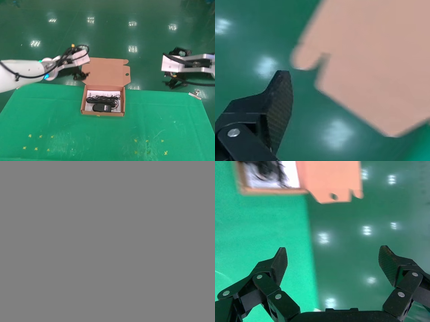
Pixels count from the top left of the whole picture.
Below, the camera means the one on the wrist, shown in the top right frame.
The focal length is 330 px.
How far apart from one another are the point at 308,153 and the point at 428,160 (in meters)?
0.19

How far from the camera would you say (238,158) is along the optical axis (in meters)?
0.10

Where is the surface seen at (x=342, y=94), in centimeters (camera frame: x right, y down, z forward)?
(2.8, 1.8, 43.8)

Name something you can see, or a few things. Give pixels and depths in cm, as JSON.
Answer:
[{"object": "lid", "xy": [429, 7], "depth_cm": 37.5}]

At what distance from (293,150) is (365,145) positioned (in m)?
0.13

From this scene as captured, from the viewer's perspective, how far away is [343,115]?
46.3 cm

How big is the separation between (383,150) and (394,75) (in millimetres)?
97

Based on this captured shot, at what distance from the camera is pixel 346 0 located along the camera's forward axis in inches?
18.03

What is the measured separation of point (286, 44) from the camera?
1.895ft

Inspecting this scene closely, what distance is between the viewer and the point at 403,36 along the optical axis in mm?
389

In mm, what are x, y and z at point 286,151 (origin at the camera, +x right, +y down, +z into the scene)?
(-53, 109, 521)

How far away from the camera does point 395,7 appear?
0.41 metres

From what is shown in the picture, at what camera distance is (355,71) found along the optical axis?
429mm

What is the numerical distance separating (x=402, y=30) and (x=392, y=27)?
0.02 m

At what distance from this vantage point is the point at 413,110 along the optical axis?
0.38m
